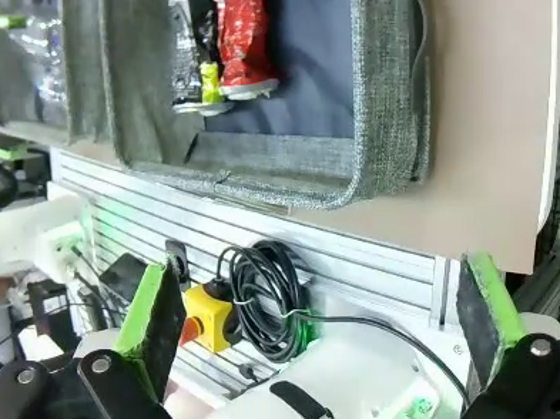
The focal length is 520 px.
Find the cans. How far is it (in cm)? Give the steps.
Location: (240, 9)
Edges: (216, 18), (269, 14)
Size in the image = √((269 - 216)² + (18 - 14)²) = 53 px
Actual size ≈ 4.3 cm
Distance = focal length · actual size / size in the image = 520 · 4.3 / 53 = 42.2 cm
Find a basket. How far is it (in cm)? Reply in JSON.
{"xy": [388, 26], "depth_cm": 28.4}
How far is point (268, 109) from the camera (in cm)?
42.9
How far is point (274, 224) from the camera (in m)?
0.660
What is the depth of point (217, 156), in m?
0.473
